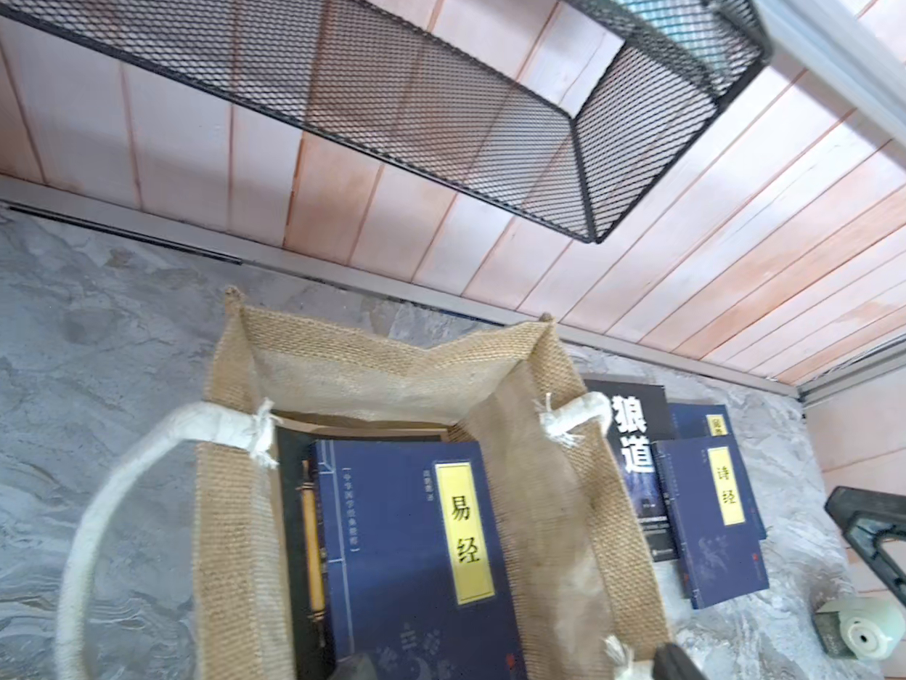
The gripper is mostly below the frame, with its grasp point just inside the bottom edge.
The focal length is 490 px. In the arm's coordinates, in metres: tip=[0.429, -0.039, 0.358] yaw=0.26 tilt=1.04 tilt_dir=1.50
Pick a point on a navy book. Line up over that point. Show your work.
Navy book: at (418, 572)
Spot straight below the gripper: (292, 669)
Gap right in the picture: about 0.051 m
Gap up in the picture: about 0.051 m
Picture right, in the arm's axes = (cos(yaw), sin(yaw)) = (cos(0.26), sin(0.26)) = (0.966, 0.257)
Picture up, in the arm's axes = (-sin(yaw), cos(yaw)) = (-0.257, 0.966)
Move = gap right * picture right + gap up * picture up = 0.051 * (0.966, 0.257) + 0.051 * (-0.257, 0.966) = (0.036, 0.062) m
New position = tip + move = (0.429, -0.039) + (0.036, 0.062) = (0.465, 0.023) m
Length of the move = sqrt(0.036^2 + 0.062^2) = 0.072 m
Already lined up (within 0.02 m)? 0.072 >= 0.02, so no
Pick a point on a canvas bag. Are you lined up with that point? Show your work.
Canvas bag: at (480, 384)
Spot straight below the gripper: (292, 669)
Gap right in the picture: about 0.060 m
Gap up in the picture: about 0.147 m
Picture right, in the arm's axes = (cos(yaw), sin(yaw)) = (cos(0.26), sin(0.26)) = (0.966, 0.257)
Picture up, in the arm's axes = (-sin(yaw), cos(yaw)) = (-0.257, 0.966)
Move = gap right * picture right + gap up * picture up = 0.060 * (0.966, 0.257) + 0.147 * (-0.257, 0.966) = (0.020, 0.157) m
New position = tip + move = (0.429, -0.039) + (0.020, 0.157) = (0.449, 0.118) m
Length of the move = sqrt(0.020^2 + 0.157^2) = 0.158 m
Lined up (within 0.02 m)? 0.158 >= 0.02, so no
